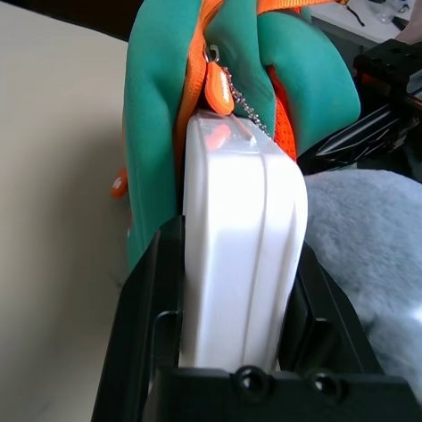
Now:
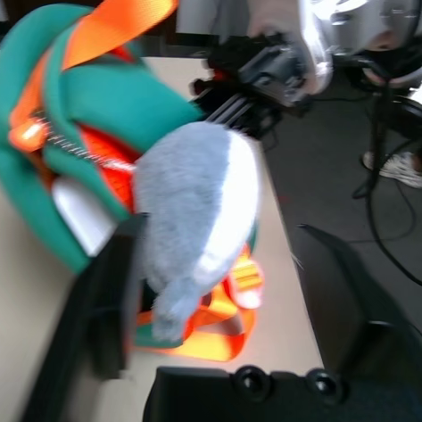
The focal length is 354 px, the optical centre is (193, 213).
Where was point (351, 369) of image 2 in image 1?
on the gripper
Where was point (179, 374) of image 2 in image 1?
on the gripper
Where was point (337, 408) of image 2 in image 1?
on the gripper
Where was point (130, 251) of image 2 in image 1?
on the gripper
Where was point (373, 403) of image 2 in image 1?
on the gripper
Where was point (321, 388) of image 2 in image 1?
on the gripper
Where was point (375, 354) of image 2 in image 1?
on the gripper
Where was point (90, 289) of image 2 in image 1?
on the gripper
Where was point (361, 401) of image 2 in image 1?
on the gripper
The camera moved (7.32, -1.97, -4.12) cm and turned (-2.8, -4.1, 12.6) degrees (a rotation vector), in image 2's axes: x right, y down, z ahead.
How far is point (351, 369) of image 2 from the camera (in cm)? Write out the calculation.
Same point in image 1: it moves with the camera, so can't triangulate
Depth: about 8.6 cm
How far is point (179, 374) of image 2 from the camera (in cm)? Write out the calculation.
Same point in image 1: it moves with the camera, so can't triangulate
Depth: about 6.3 cm
